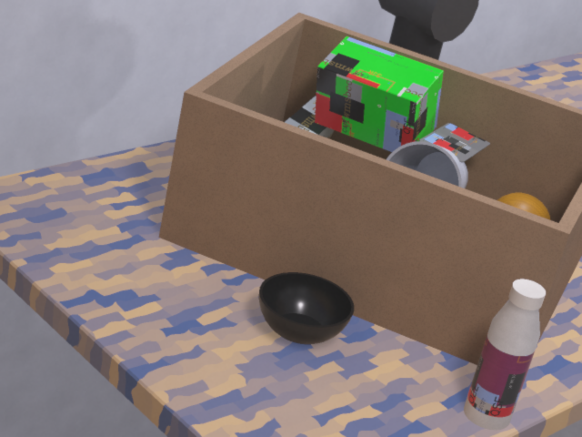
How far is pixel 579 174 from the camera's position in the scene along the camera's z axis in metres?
1.541

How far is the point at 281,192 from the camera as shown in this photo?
1.363 metres

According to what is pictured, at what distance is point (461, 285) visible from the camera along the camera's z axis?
4.348 feet

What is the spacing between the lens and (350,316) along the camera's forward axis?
4.311 ft

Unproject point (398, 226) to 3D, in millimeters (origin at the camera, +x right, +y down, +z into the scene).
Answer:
(104, 7, 1326)

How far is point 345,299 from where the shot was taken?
1.347 metres

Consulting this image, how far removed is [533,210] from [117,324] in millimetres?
494

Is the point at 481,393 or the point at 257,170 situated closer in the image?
the point at 481,393

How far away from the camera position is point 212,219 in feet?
4.620

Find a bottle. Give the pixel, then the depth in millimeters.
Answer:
(506, 358), 1227 millimeters

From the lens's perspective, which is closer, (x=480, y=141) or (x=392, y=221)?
(x=392, y=221)

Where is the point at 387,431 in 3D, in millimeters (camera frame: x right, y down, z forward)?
(87, 191, 1232)

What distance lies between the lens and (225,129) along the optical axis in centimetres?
136.0

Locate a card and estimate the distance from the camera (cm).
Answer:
(456, 141), 150.2 cm

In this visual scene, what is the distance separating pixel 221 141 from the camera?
4.484ft

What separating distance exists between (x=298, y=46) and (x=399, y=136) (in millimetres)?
198

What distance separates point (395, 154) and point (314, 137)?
12.9cm

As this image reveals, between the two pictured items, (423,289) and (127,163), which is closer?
(423,289)

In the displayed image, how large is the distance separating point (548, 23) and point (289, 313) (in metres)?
1.229
